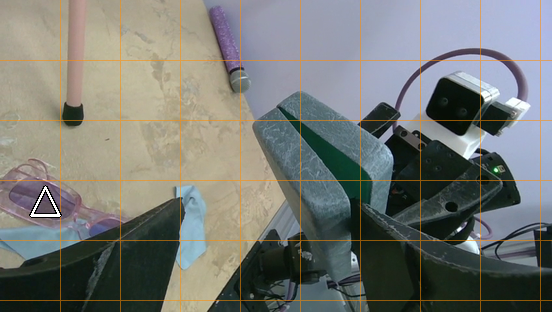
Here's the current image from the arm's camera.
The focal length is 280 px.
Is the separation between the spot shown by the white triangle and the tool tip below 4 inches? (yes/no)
no
